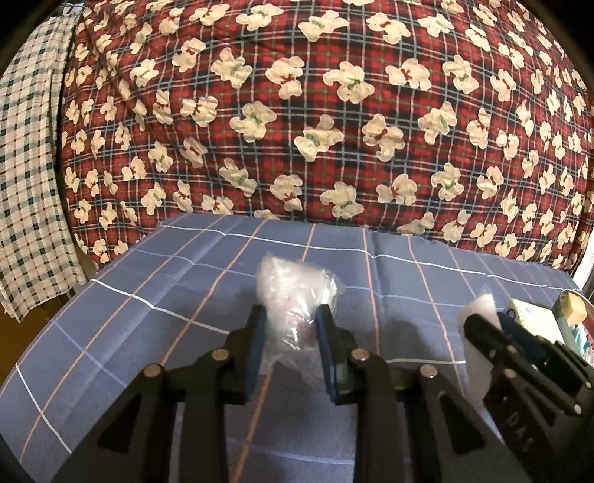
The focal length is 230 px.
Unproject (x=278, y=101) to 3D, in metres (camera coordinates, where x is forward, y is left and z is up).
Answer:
(0.295, 0.019, 0.237)

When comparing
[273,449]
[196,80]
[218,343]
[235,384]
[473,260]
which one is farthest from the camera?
[473,260]

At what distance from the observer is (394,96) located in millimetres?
258

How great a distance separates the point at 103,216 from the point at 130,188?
0.155 m

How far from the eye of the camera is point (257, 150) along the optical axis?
1.140ft

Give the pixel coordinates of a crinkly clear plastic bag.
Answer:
(293, 294)

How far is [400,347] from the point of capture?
18.5 cm

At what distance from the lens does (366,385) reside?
0.062 metres

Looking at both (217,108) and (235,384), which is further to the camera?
(217,108)

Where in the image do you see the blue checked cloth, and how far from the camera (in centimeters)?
[149,297], 22.1 centimeters

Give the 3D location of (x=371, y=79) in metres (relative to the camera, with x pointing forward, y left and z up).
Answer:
(0.250, -0.122, 0.263)

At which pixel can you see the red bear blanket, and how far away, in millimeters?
(334, 112), 291 millimeters

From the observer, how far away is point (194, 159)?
388mm

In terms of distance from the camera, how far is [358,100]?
273 millimetres

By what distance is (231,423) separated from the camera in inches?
4.82

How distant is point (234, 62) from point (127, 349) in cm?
41.9

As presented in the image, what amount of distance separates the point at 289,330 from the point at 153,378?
6.9cm

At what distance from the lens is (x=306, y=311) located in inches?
4.58

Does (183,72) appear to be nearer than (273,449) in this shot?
No

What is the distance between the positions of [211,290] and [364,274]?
0.626ft
